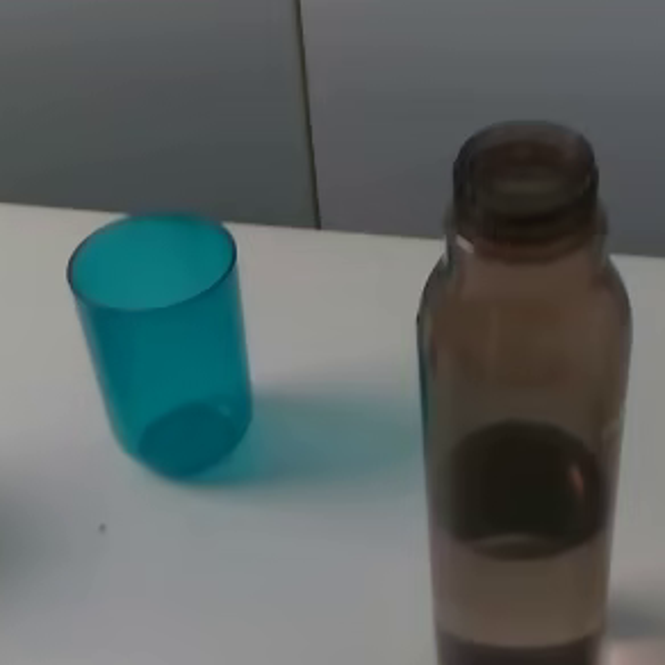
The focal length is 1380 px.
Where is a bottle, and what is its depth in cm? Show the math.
Location: (524, 331)
Opposite edges: (424, 422), (620, 422)
Span in the image = 620 − 424 = 196 px
True span ≈ 6.0 cm
Depth = focal length × true span ÷ span in the image = 1380 × 6.0 ÷ 196 = 42.2 cm
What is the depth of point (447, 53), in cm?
80.1
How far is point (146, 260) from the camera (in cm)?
60.8
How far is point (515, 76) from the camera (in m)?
0.801
